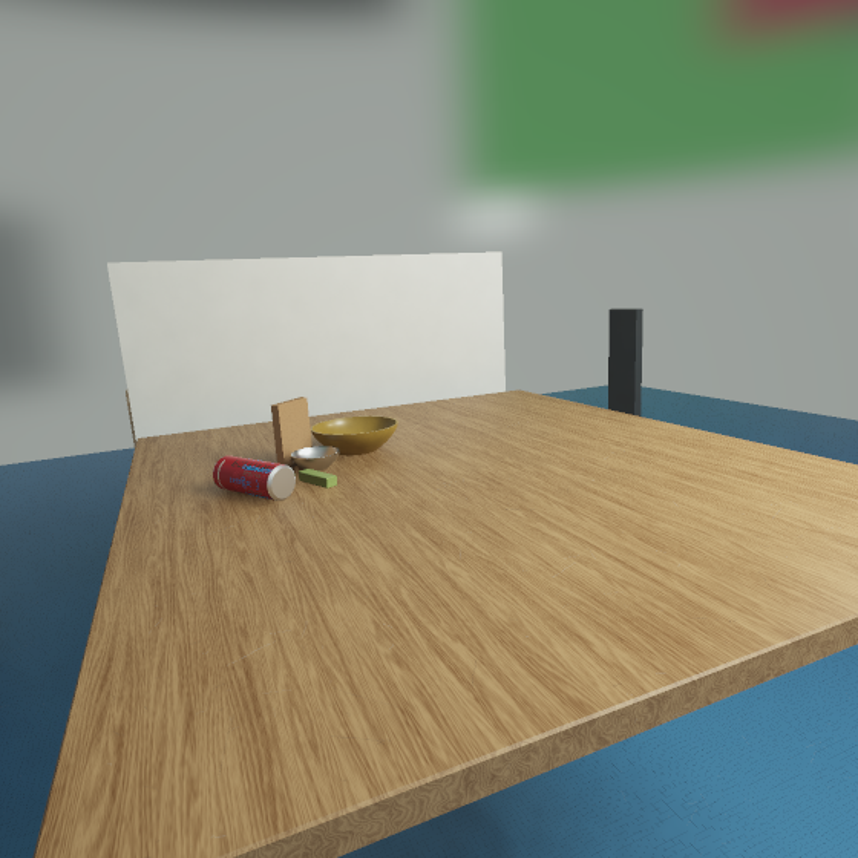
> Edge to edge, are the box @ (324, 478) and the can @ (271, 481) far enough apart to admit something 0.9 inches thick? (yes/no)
yes
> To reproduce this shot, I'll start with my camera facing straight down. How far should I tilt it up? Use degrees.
around 78°
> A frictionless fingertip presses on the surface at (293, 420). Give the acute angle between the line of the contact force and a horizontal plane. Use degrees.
around 0°
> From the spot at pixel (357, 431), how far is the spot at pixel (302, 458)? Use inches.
around 9.1 inches
